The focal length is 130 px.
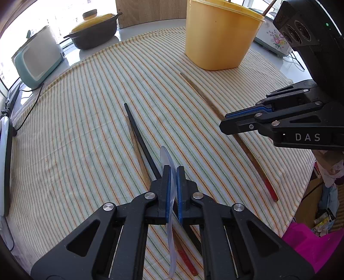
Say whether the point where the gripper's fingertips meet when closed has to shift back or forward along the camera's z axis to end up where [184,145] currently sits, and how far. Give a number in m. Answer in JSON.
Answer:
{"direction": "forward", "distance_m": 0.030}

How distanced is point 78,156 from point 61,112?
103mm

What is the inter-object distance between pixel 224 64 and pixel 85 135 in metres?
0.27

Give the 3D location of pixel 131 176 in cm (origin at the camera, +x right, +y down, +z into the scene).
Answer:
(-4.6, 4.6, 14.1)

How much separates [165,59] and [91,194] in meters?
0.26

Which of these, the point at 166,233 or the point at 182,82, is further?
the point at 182,82

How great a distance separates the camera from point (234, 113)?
0.455 ft

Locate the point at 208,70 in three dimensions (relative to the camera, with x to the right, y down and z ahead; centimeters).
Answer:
(6.9, -12.7, 22.7)

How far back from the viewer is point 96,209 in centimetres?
11.9

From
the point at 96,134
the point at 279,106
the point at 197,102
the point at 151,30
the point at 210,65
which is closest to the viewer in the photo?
the point at 279,106

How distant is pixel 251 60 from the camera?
0.28 metres

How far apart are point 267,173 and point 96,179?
0.749ft

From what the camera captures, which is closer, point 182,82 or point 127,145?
point 127,145

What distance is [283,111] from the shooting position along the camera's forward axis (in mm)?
78

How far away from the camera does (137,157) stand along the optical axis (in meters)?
0.15

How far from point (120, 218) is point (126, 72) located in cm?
23.4

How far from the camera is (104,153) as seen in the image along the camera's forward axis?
0.15m

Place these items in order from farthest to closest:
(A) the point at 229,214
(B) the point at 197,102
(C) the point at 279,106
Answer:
1. (B) the point at 197,102
2. (C) the point at 279,106
3. (A) the point at 229,214

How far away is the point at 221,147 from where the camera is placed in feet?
0.53

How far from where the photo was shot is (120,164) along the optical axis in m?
0.15

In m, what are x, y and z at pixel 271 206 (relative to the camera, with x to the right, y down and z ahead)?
(0.138, 0.099, 0.126)

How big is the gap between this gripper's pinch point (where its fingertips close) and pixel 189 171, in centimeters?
2.7

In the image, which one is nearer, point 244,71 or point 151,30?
point 244,71

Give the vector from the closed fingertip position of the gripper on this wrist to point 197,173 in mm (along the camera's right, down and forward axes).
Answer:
(30, 8, 16)

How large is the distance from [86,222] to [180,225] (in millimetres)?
103

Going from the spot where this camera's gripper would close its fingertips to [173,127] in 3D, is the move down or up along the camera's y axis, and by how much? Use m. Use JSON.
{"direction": "up", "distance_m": 0.046}

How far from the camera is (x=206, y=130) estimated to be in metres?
0.17
